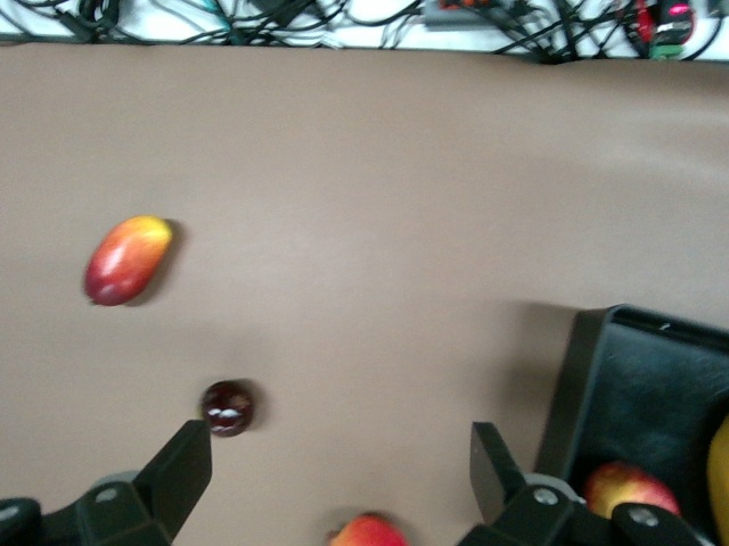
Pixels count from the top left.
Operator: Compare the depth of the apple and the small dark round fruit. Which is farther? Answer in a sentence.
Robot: The small dark round fruit is the farther one.
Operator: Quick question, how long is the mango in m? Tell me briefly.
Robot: Approximately 0.120 m.
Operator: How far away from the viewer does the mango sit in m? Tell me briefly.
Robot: Roughly 0.480 m from the viewpoint.
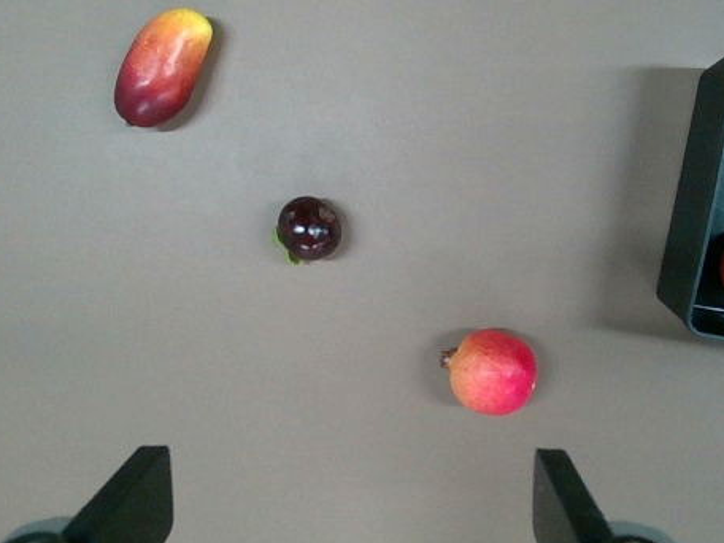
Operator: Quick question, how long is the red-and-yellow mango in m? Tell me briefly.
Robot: Approximately 0.119 m.
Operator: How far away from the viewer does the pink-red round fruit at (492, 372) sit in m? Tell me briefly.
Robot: Roughly 0.542 m from the viewpoint.
